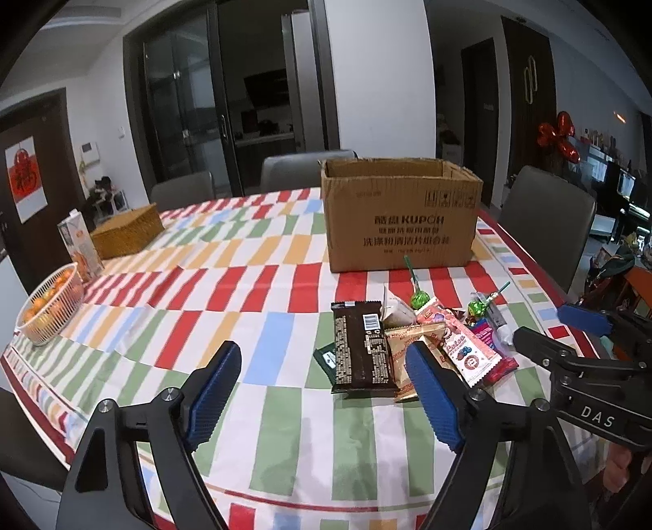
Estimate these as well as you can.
**Depth estimate for the surface at <136, 171>, please. Answer in a sentence.**
I'd say 57.8 inches.

**Would you say the surface at <129, 238> is behind the surface at <280, 356>, depth-wise, from the camera's view? (yes/no)**
yes

**Can you tell how far the surface at <241, 99> is from the camera? Tell me briefly.**
114.6 inches, roughly.

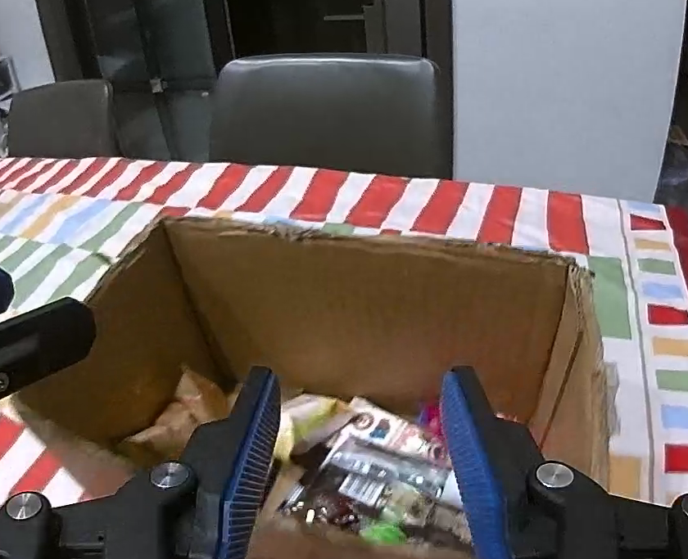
**Depth estimate for the surface at <676, 105>, please. Answer in a sentence.**
I'd say 99.4 inches.

**Would you say the surface at <459, 406> is behind the surface at <296, 17>, depth-wise, from the camera's view? (yes/no)**
no

**Can you tell how far the surface at <605, 107> is from the camera? Tell me briefly.**
43.7 inches, roughly.

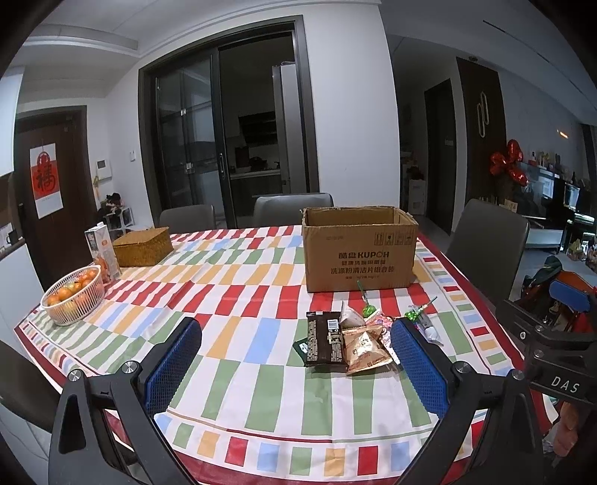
**Depth estimate for the surface at <210, 167>, please. Answer in a sentence.**
I'd say 68.0 inches.

**Would you say the surface at <195, 105> is behind the surface at <349, 310>, depth-wise, from the camera's view? (yes/no)**
yes

**Can you tell how far the surface at <141, 220> is from the camera? Tell me briefly.**
74.3 inches, roughly.

